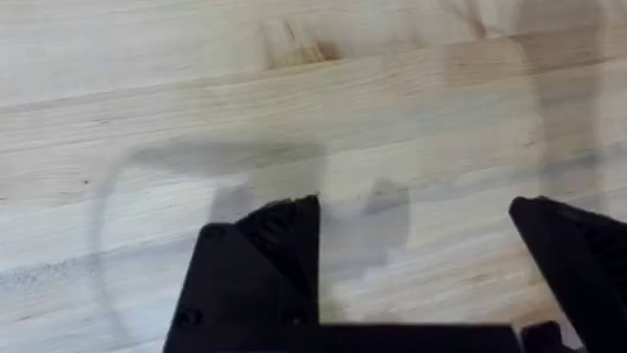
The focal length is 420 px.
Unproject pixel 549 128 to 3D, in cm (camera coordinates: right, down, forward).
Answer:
(26.2, -5.3, 46.7)

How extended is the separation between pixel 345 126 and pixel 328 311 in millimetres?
184

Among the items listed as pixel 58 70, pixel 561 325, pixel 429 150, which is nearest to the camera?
pixel 58 70

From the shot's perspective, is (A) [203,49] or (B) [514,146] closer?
(A) [203,49]

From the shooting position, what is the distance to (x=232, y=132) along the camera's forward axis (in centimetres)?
40.1

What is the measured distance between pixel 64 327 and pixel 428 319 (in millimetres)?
345

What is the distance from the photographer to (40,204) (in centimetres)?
37.0

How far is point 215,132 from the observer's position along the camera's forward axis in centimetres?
39.8

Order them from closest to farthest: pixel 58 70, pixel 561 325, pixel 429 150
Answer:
pixel 58 70
pixel 429 150
pixel 561 325

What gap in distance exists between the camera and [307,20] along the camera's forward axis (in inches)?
16.29

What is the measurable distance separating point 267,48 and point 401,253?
244 mm

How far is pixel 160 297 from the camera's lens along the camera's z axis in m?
0.390

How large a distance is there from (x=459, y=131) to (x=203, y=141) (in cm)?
26.2

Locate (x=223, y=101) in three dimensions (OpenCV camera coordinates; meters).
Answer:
(-0.085, -0.070, 0.399)

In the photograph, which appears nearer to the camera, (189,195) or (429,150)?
(189,195)

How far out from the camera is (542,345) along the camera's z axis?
17.75 inches

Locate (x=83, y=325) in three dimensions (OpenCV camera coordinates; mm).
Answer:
(-203, 132, 378)

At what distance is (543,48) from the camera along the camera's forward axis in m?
0.464

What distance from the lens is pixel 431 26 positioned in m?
0.439

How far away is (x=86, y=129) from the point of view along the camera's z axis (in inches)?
14.84

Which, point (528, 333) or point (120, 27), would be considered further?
point (528, 333)

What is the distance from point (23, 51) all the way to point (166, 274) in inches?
8.98

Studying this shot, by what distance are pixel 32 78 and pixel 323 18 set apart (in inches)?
10.48
